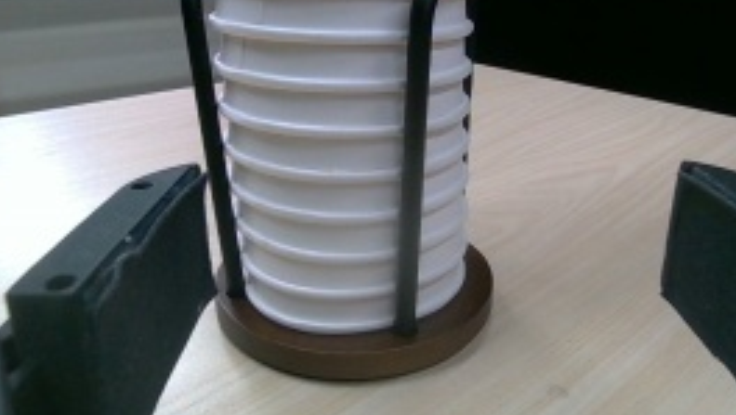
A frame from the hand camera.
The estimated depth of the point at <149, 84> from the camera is 58.3 in.
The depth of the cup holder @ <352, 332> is 8.0 in.
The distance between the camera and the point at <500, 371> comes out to 8.1 in.
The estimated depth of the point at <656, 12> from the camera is 28.5 in.
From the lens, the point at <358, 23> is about 6.5 in away.
